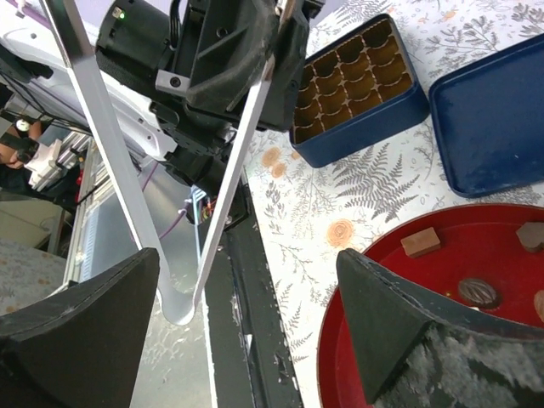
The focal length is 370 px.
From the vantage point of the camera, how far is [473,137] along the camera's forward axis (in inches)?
17.33

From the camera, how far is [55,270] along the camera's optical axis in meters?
2.230

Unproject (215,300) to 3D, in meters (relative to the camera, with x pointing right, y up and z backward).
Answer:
(-0.087, -0.147, -0.554)

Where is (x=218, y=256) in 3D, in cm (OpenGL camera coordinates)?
(-8.9, -8.5, -59.4)

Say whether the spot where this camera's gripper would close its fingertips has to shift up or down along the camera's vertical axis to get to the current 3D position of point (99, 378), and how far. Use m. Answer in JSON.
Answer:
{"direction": "down", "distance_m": 0.024}

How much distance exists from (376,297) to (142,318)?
3.01 inches

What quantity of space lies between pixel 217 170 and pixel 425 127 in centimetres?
32.1

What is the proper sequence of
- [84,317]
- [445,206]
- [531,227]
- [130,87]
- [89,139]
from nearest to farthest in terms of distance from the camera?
[84,317], [130,87], [531,227], [445,206], [89,139]

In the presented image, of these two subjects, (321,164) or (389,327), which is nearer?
(389,327)

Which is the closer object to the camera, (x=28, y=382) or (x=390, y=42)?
(x=28, y=382)

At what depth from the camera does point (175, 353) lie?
1.804 ft

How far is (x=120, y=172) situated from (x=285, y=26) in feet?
0.287

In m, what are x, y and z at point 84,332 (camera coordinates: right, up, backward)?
(-0.043, -0.029, -0.081)

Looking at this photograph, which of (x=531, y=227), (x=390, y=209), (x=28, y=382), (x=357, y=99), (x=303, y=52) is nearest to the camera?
(x=28, y=382)

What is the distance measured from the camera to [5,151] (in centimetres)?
145.3

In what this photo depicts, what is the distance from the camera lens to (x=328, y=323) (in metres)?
0.410

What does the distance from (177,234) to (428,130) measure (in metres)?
0.463

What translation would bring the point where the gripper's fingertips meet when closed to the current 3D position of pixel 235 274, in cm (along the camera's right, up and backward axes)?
(-4.6, -8.7, -40.7)

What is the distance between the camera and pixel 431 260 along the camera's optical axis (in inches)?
15.67

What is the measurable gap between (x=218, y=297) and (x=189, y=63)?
0.411 m

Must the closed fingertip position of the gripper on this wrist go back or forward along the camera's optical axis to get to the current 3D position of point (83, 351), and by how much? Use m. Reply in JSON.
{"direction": "back", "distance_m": 0.069}

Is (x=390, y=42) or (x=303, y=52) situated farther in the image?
(x=390, y=42)

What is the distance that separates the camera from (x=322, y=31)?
0.731 metres

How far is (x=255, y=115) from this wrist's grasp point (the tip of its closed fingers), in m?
0.056

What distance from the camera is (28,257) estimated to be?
7.035ft

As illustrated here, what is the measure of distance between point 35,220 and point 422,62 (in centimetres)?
309.8

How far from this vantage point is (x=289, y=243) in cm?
52.8
